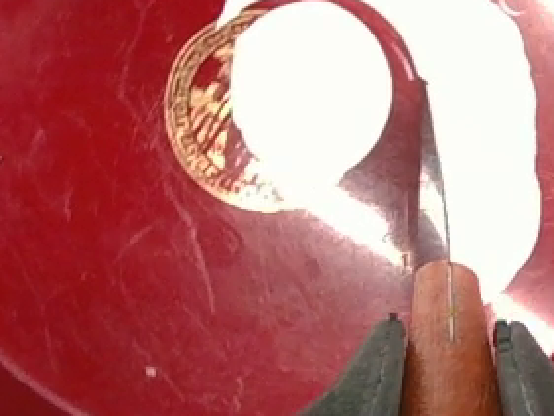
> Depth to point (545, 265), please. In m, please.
About 0.299 m.
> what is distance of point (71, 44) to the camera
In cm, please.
About 32.1 cm.
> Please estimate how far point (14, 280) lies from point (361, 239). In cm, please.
About 13.0 cm.
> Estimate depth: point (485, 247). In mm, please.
About 303 mm.
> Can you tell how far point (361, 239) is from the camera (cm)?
About 31.4 cm.
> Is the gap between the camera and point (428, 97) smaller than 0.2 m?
No.
